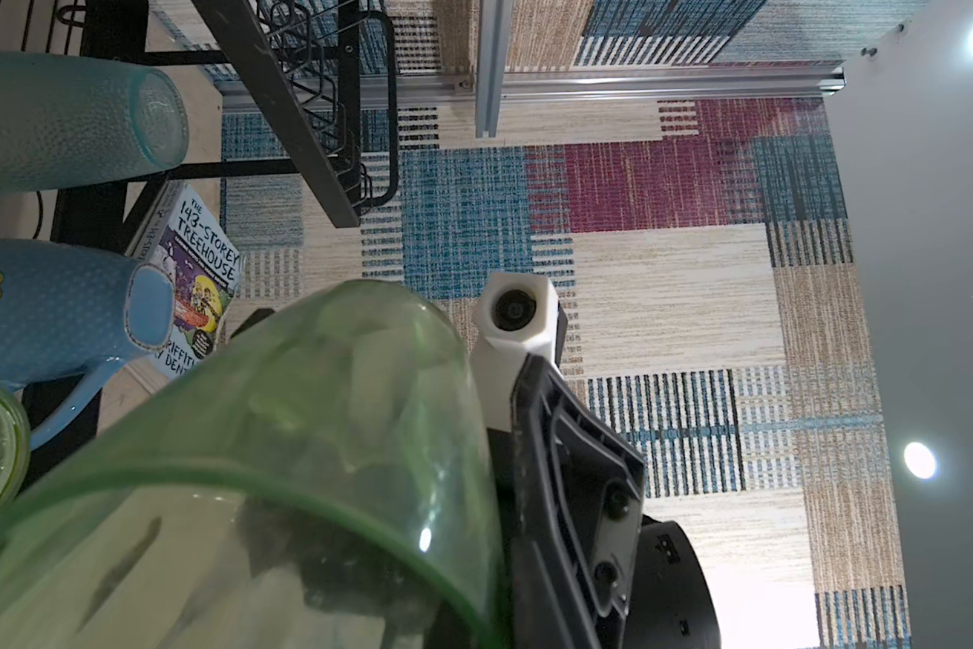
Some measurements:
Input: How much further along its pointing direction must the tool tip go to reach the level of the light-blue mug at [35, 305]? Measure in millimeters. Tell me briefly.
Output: About 177 millimetres along the axis.
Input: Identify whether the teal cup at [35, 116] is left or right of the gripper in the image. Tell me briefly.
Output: Left, I think.
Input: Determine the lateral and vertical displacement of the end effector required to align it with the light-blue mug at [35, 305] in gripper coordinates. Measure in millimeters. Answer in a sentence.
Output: In the gripper frame, pointing the fingers straight at the light-blue mug at [35, 305] calls for a shift of 255 millimetres left and 45 millimetres down.
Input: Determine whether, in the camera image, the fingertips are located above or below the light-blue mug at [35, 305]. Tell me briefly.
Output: In the camera image, the fingertips are below the light-blue mug at [35, 305].
